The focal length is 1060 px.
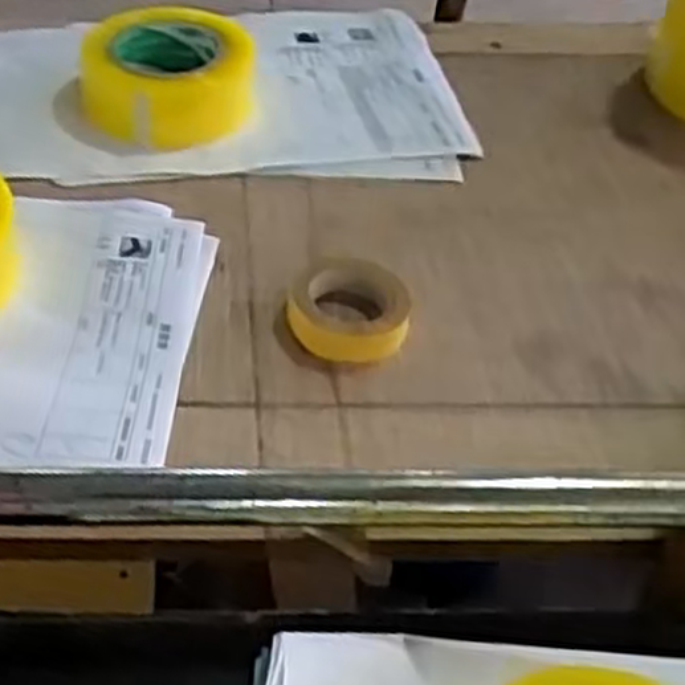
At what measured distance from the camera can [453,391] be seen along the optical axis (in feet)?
2.001

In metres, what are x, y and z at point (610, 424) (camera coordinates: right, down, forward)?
(0.140, 0.041, 0.610)

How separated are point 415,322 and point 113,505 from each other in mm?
242

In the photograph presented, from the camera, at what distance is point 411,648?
53.0 centimetres

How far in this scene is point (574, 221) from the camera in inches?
29.75

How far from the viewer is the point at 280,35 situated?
2.883 ft

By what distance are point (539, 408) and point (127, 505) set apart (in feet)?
0.804

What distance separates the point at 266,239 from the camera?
681mm

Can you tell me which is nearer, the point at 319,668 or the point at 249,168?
the point at 319,668

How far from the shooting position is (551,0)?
944 mm

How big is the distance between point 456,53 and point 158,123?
0.295m

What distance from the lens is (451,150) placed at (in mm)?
784

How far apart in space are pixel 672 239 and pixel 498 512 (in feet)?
1.000

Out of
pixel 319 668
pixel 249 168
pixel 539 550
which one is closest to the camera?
pixel 319 668

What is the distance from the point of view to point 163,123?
731mm

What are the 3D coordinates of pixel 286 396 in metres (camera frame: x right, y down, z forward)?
(-0.032, 0.029, 0.588)

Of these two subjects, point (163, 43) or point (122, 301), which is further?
point (163, 43)

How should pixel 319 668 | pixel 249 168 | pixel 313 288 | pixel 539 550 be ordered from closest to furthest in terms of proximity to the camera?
pixel 319 668
pixel 539 550
pixel 313 288
pixel 249 168

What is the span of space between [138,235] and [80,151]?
110 mm

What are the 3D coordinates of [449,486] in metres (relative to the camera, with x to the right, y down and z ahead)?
(0.047, 0.065, 0.513)

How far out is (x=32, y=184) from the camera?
0.685 m

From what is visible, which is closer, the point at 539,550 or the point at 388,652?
the point at 388,652

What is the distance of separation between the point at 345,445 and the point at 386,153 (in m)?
0.277
